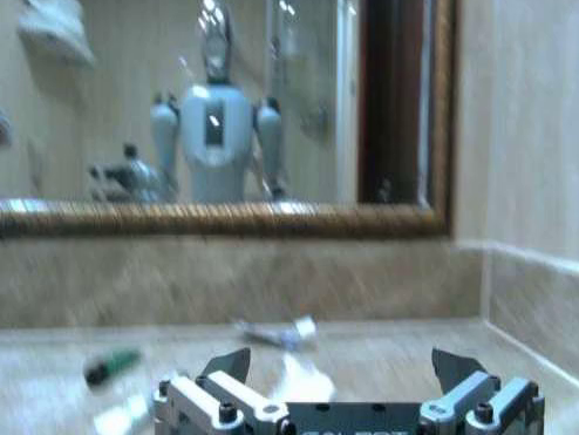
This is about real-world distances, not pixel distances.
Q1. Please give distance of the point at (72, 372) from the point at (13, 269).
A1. about 24 cm

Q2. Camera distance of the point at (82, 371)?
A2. about 57 cm

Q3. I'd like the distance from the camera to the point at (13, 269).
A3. about 71 cm

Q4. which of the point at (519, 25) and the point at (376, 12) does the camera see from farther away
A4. the point at (376, 12)

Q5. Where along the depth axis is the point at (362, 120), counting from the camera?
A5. about 169 cm

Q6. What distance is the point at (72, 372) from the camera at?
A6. about 57 cm

